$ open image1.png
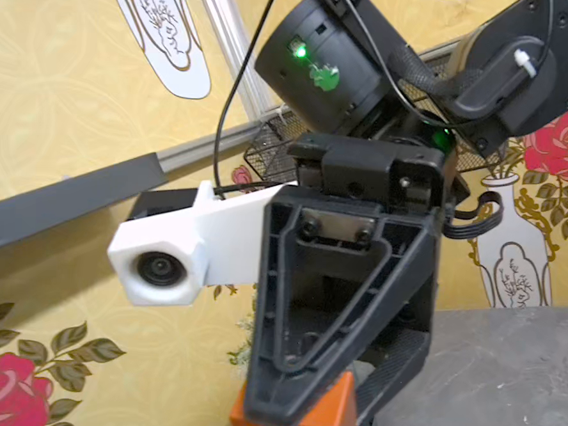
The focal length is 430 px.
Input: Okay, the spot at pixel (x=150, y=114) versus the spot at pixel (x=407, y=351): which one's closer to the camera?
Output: The spot at pixel (x=407, y=351) sits closer.
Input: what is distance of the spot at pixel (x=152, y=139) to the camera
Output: I'd estimate 77.0 centimetres.
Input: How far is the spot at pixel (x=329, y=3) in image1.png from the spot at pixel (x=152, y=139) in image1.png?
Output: Around 60.6 centimetres, point to point.
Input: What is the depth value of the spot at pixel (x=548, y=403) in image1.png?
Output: Depth: 44.3 centimetres.
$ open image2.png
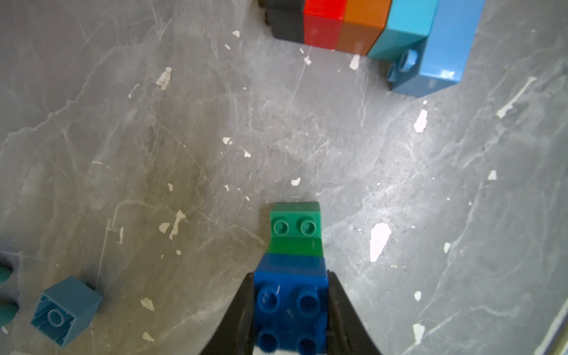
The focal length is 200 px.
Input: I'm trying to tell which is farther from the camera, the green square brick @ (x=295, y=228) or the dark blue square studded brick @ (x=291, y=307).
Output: It's the green square brick.
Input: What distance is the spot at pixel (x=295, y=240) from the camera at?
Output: It's about 11.3 centimetres away.
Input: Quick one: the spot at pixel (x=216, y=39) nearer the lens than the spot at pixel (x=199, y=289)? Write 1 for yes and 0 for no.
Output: 1
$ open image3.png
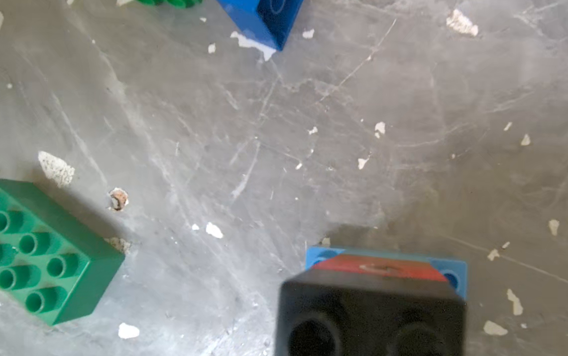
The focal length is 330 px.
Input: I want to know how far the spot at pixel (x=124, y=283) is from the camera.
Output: Approximately 17.8 centimetres.
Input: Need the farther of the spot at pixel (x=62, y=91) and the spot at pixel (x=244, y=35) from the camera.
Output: The spot at pixel (x=62, y=91) is farther.
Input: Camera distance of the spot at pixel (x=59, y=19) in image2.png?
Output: The depth is 14.1 centimetres.
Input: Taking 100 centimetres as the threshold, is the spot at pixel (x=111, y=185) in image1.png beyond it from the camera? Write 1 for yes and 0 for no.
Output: 0
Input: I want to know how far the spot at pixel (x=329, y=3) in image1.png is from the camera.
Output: Estimated at 20.3 centimetres.
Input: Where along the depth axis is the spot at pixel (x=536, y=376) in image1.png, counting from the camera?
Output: Roughly 49.1 centimetres.
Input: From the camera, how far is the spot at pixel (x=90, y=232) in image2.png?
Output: I'd estimate 16.1 centimetres.
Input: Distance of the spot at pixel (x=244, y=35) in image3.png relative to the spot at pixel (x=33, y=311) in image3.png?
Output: I'd say 14.2 centimetres.
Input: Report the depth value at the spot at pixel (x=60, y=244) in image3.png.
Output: Somewhere near 16.8 centimetres.
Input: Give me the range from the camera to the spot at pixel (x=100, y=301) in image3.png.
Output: Somewhere near 18.1 centimetres.
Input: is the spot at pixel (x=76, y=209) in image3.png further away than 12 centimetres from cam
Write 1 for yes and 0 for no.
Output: 1
